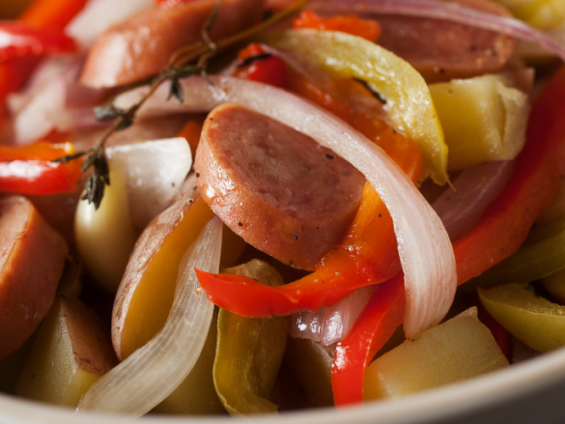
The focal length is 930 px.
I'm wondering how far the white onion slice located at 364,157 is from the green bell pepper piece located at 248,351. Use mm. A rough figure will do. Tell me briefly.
Looks like 43 millimetres.

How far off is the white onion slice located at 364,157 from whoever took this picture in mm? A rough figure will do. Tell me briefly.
Maybe 179 millimetres.

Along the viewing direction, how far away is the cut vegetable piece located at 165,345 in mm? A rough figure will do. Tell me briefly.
About 172 millimetres from the camera.

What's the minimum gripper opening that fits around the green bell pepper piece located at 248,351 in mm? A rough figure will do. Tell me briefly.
About 12 millimetres.

